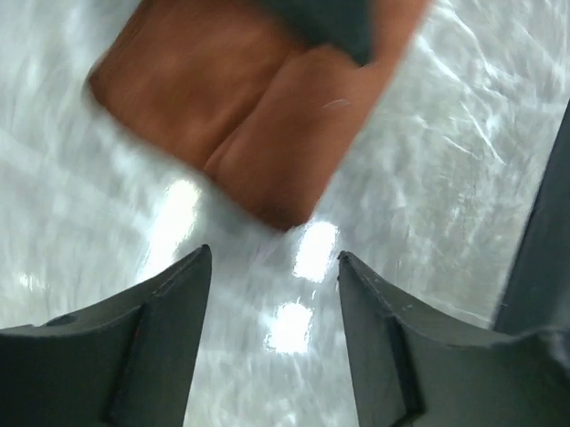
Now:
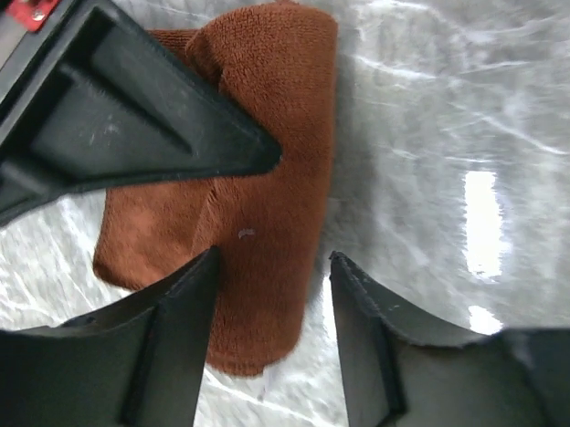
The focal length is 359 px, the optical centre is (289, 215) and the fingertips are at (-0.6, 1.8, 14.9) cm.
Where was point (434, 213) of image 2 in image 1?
[422, 171]
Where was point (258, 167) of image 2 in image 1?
[362, 57]
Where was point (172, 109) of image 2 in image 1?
out of view
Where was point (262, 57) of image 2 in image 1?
out of view
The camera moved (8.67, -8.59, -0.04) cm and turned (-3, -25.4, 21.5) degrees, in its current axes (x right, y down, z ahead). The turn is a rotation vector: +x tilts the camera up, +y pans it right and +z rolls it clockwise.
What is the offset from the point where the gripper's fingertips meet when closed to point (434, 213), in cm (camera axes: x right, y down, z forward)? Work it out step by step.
In image 1: (422, 171)
Lens distortion: small
With the camera's turn undone = (422, 171) rotated by (3, 25.4, -21.5) degrees = (612, 37)
Disparity in x = 612 - 434 = 178 px
Pixels from centre = 612 - 289 = 323 px
Depth = (focal length × move right - pixels from centre × move ahead) / disparity = (359 × 8.67 - 323 × (-0.04)) / 178 = (3112.53 - (-12.92)) / 178 = 3125.45 / 178 = 17.6 cm
Right of the camera = (x - centre x) × depth / focal length = (434 - 289) × 17.6 / 359 = 7.1 cm
Down from the camera = (y - centre y) × depth / focal length = (213 - 215) × 17.6 / 359 = -0.1 cm
Offset = (right, down, depth) - fingertips = (7.1, -0.1, 17.6) - (-0.6, 1.8, 14.9) = (7.7, -1.9, 2.7) cm
Is that point where the fingertips would close? no
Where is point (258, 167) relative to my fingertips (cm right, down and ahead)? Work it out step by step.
In image 1: (362, 57)
Lens distortion: small
With the camera's turn undone = (362, 57) rotated by (3, 25.4, -21.5) degrees = (470, -49)
Disparity in y = -49 - 167 = -216 px
Pixels from centre = -49 - 215 = -264 px
Depth = (focal length × move down - pixels from centre × move ahead) / disparity = (359 × (-8.59) - (-264) × (-0.04)) / (-216) = (-3083.81 - 10.56) / (-216) = -3094.37 / (-216) = 14.3 cm
Right of the camera = (x - centre x) × depth / focal length = (258 - 289) × 14.3 / 359 = -1.2 cm
Down from the camera = (y - centre y) × depth / focal length = (167 - 215) × 14.3 / 359 = -1.9 cm
Offset = (right, down, depth) - fingertips = (-1.2, -1.9, 14.3) - (-0.6, 1.8, 14.9) = (-0.6, -3.7, -0.6) cm
Is that point where the fingertips would close? no
